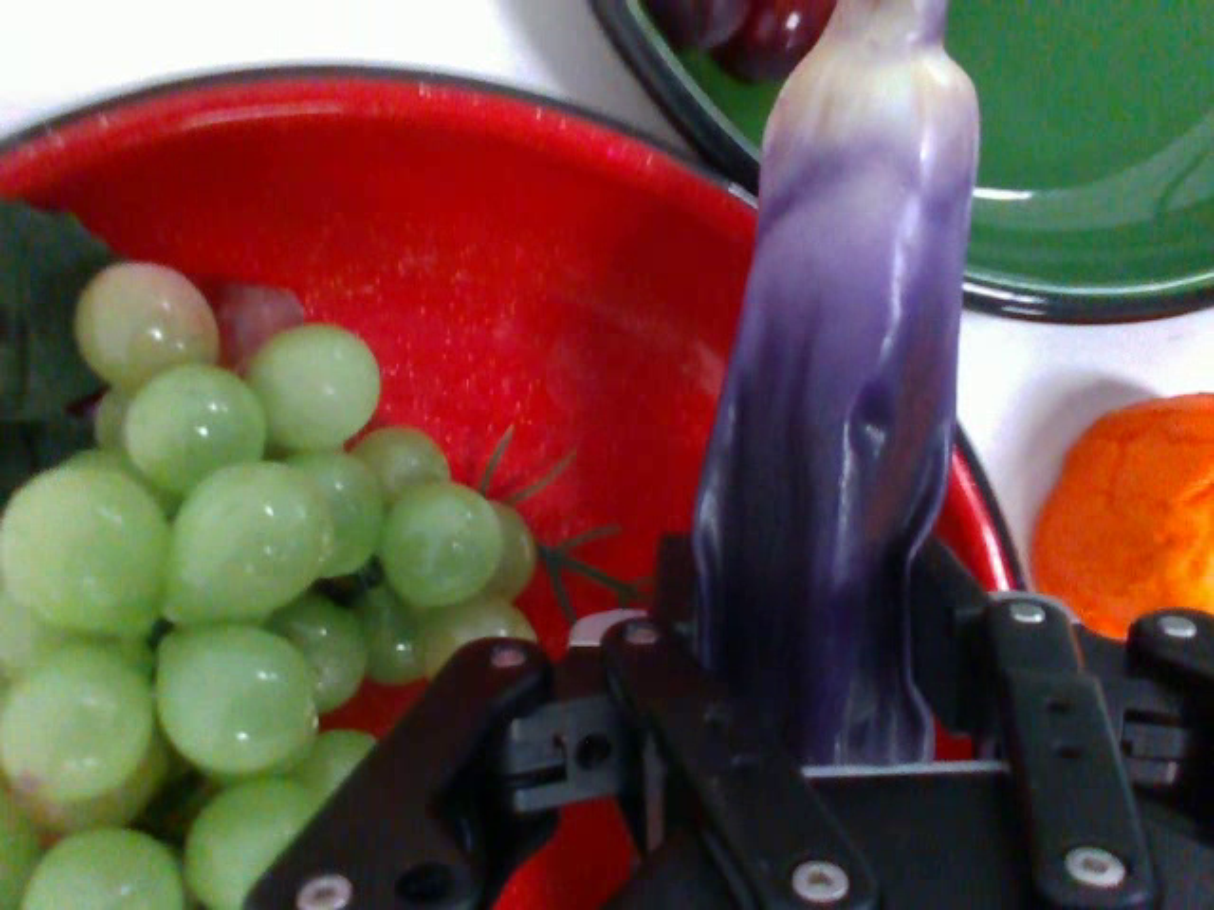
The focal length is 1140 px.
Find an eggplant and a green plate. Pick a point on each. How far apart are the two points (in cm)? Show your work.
Eggplant: pixel (824, 478), depth: about 16.3 cm
Green plate: pixel (1093, 200), depth: about 24.9 cm
Offset across the image: about 9.4 cm
Depth offset = 24.9 - 16.3 = 8.6 cm
Total distance = sqrt(offset across the image^2 + depth offset^2) = sqrt(9.4^2 + 8.6^2) = 12.7 cm
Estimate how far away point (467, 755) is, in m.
0.121
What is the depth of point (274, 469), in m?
0.165
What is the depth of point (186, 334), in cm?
18.1
